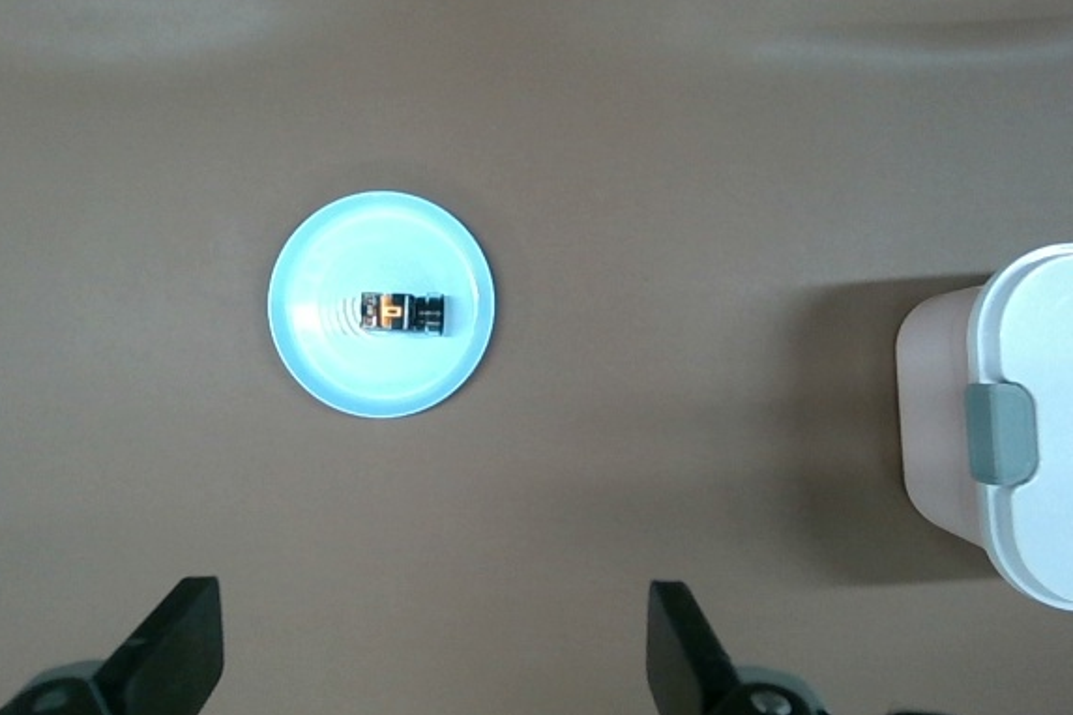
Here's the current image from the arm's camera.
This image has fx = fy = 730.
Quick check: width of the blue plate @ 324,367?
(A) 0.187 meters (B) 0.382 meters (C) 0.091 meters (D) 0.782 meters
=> A
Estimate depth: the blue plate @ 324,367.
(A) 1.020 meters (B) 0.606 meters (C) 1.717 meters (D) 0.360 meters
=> B
